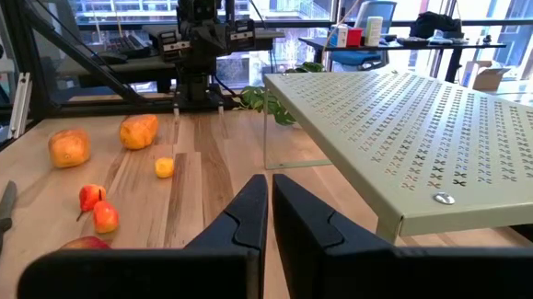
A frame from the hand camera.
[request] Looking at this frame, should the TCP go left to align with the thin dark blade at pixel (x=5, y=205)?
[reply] Yes.
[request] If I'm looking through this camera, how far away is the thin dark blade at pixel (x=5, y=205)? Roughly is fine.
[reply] ~384 mm.
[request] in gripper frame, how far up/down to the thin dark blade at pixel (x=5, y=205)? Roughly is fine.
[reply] Down: 167 mm.
